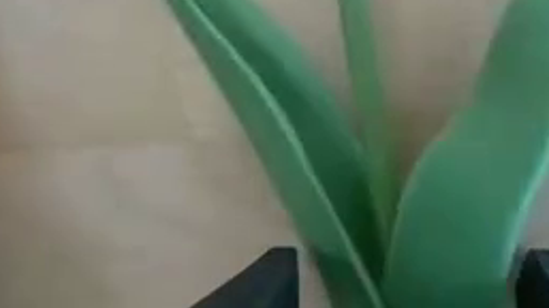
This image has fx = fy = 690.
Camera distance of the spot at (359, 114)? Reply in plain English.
In this image, the depth of the spot at (359, 114) is roughly 4 in.
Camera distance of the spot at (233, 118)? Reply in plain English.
In this image, the depth of the spot at (233, 118) is roughly 5 in.
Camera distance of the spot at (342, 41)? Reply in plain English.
In this image, the depth of the spot at (342, 41) is roughly 4 in.
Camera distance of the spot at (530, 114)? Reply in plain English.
In this image, the depth of the spot at (530, 114) is roughly 4 in.
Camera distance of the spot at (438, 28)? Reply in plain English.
In this image, the depth of the spot at (438, 28) is roughly 4 in.
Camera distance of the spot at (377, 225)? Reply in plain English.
In this image, the depth of the spot at (377, 225) is roughly 4 in.
